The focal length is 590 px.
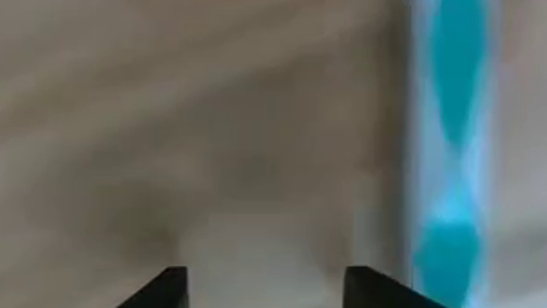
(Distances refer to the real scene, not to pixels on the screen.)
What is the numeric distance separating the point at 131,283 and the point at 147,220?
1.5 centimetres

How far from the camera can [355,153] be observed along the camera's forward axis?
0.355 ft

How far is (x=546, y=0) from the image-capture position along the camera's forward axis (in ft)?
0.330

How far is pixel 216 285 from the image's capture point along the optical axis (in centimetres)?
11.7

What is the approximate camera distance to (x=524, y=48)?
0.104 metres

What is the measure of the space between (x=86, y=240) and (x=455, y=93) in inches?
2.87

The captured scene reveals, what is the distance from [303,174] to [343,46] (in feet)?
0.079

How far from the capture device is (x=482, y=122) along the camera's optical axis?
10.8 cm

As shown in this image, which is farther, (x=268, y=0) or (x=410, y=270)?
(x=410, y=270)

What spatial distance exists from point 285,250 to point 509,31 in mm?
55

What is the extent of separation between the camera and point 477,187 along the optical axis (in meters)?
0.113

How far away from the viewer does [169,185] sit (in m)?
0.107

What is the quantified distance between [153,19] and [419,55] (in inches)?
1.76

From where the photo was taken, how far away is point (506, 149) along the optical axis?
0.362 ft

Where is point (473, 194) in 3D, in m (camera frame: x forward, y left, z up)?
(0.113, -0.037, -0.008)

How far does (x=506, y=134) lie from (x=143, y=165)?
0.065m

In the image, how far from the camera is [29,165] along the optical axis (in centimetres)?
10.3

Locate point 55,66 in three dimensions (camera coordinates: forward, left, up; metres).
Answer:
(0.097, 0.037, 0.015)

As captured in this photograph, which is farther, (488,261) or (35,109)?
(488,261)

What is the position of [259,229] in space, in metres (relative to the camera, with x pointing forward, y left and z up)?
(0.113, 0.003, -0.015)
